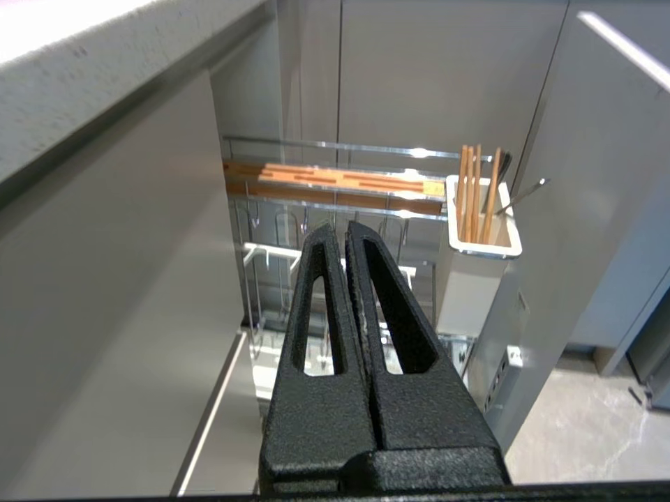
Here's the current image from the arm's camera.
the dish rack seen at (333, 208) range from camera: 66.2 cm
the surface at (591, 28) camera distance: 55.7 cm
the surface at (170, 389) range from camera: 40.4 cm
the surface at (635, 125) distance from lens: 42.4 cm
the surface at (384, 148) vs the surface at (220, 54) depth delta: 38.4 cm
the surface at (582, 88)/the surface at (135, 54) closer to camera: the surface at (135, 54)
